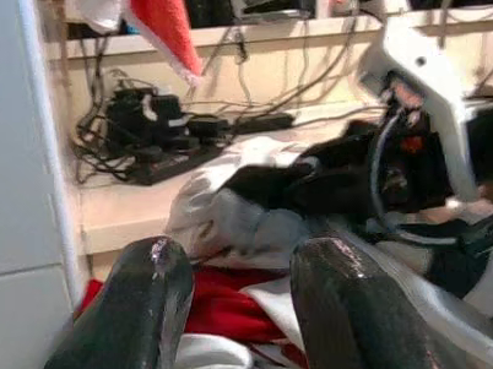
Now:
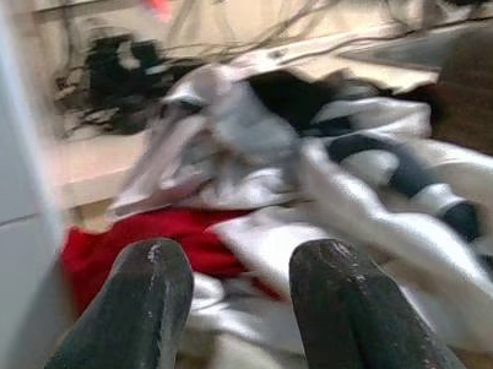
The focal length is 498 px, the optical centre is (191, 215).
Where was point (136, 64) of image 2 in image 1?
[154, 116]
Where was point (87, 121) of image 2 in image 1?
[102, 169]
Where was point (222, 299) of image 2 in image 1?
[250, 367]
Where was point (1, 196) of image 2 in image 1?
[24, 242]
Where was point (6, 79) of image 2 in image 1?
[42, 125]
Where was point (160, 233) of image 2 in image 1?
hidden
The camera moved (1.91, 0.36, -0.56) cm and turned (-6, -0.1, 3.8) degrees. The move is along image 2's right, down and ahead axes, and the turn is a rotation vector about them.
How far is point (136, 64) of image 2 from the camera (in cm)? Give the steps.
In image 1: (154, 116)
Lens distortion: small
With the camera's turn undone = (154, 116) rotated by (6, 0.1, -3.8) degrees = (145, 63)
Disparity in x = 145 − 136 = 9 px, too small to triangulate
Depth by eye ≈ 91.1 cm
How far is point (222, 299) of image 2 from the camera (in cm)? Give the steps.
In image 1: (250, 367)
Lens distortion: small
With the camera's turn undone = (250, 367) rotated by (6, 0.1, -3.8) degrees = (257, 308)
Disparity in x = 257 − 222 = 35 px
Pixels from centre = 257 − 191 = 66 px
Depth = (focal length × move right − pixels from centre × move ahead) / disparity = (498 × 1.91 − 66 × (-0.56)) / 35 = (951.18 − (-36.96)) / 35 = 988.14 / 35 = 28.2 cm
